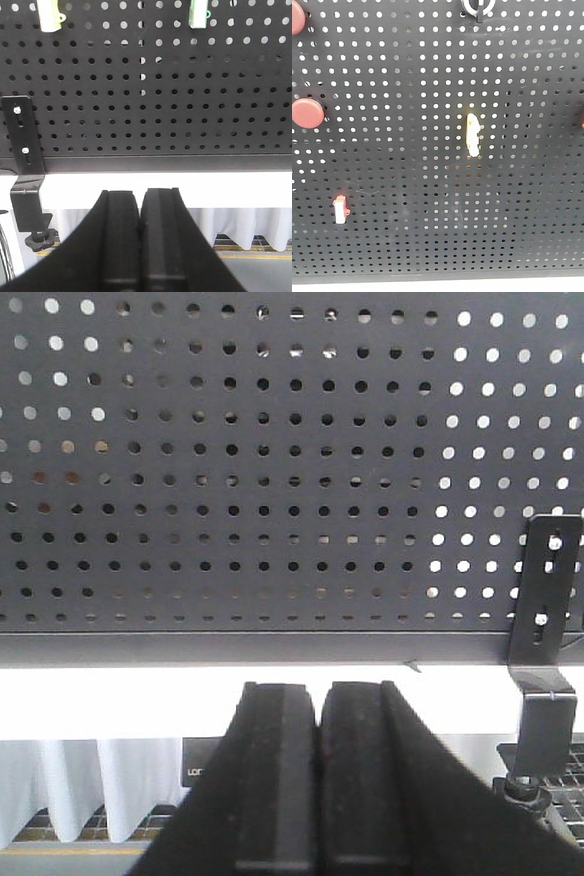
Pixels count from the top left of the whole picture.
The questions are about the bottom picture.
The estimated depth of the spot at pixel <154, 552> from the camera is 33 cm.
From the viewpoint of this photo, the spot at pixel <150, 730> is 34 cm away.
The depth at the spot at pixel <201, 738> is 34 cm.
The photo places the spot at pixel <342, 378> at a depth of 29 cm.
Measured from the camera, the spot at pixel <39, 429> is 30 cm away.
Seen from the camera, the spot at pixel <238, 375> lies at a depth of 29 cm.
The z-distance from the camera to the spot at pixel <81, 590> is 34 cm.
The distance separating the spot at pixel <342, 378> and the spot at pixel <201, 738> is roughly 21 cm.
